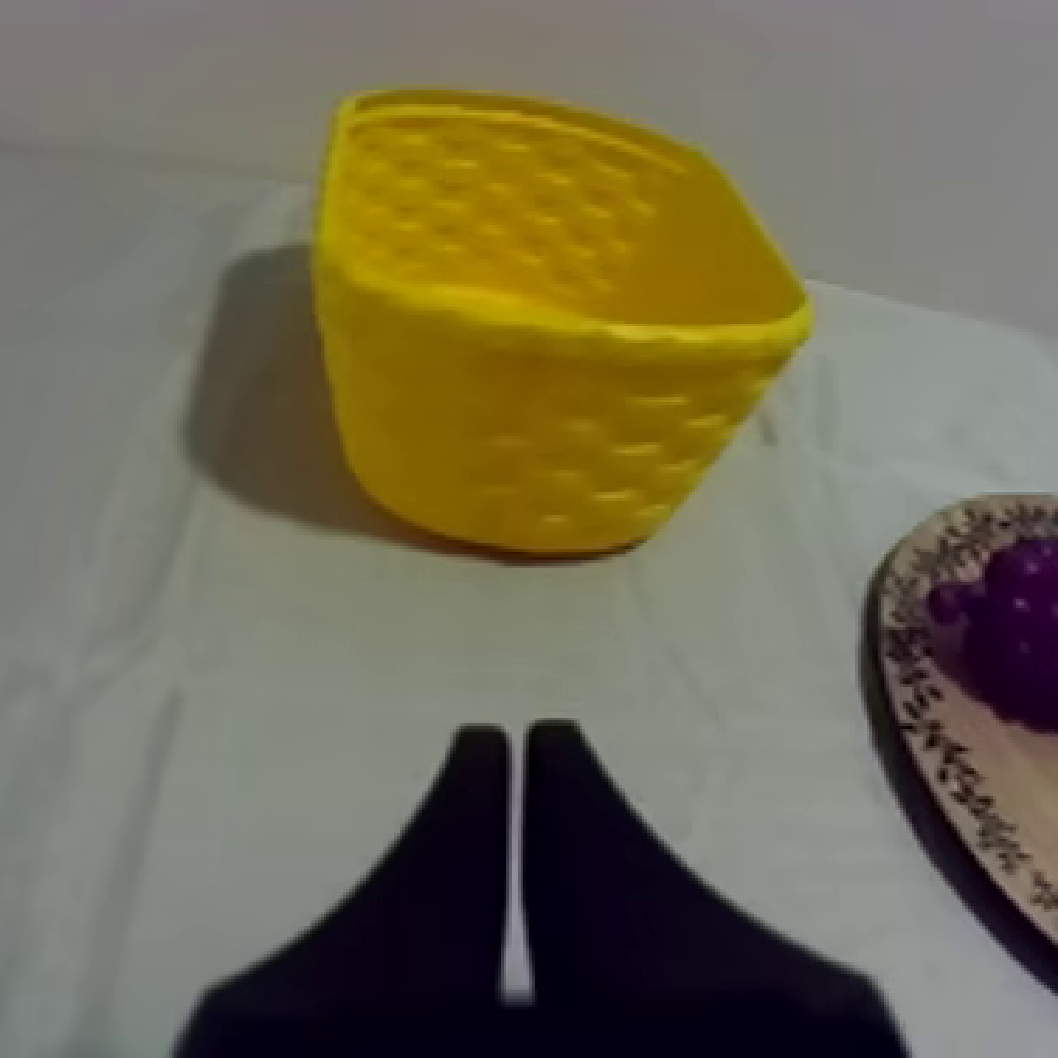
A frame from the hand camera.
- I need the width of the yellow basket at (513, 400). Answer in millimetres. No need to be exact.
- 172 millimeters
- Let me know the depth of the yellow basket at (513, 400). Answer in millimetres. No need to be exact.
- 370 millimeters
